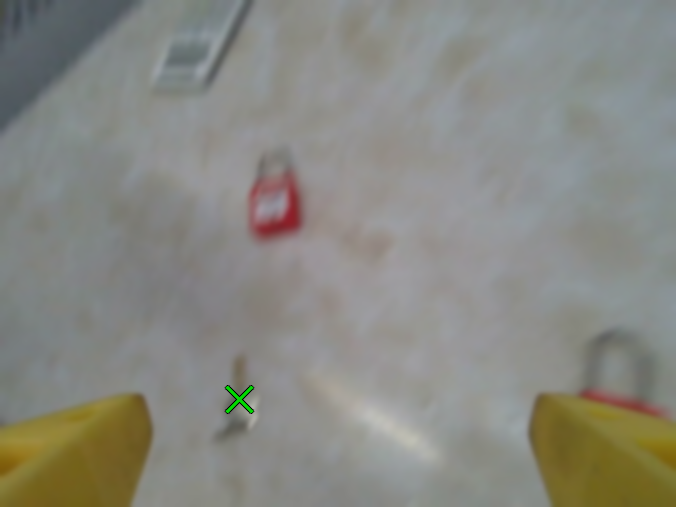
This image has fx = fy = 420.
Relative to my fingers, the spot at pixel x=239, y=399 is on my left.
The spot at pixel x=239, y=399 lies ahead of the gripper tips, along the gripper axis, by fifteen centimetres.
